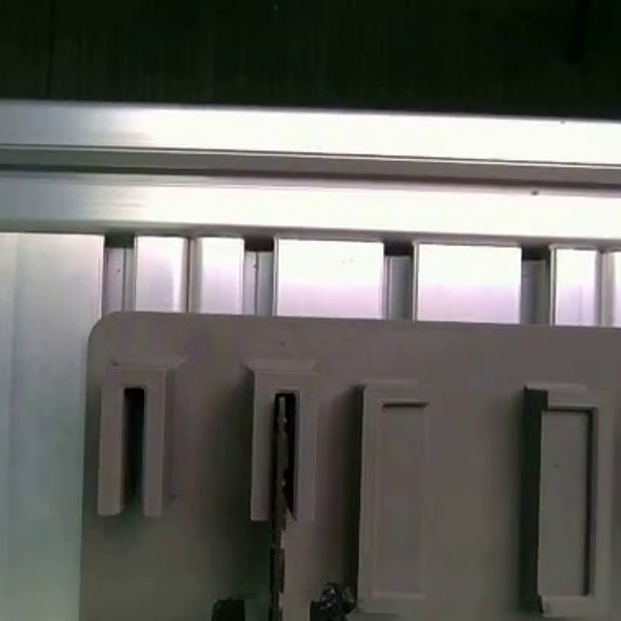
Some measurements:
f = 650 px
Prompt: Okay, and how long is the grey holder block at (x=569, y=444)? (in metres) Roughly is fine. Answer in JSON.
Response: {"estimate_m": 0.06}

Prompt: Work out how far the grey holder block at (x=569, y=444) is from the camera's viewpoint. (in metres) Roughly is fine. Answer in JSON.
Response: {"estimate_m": 0.17}

